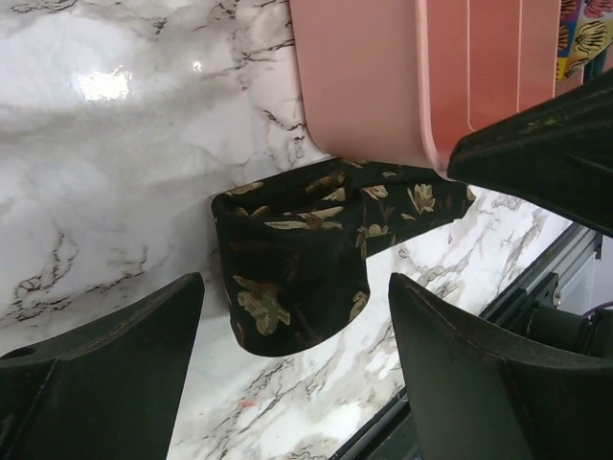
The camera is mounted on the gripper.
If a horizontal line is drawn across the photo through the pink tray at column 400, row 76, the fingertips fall below it.
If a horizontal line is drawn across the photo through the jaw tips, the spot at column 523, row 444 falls below it.
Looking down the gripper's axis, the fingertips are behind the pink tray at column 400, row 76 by 6 centimeters.
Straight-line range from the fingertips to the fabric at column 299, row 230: 2 centimeters.
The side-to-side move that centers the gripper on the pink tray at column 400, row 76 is 4 centimeters to the right.
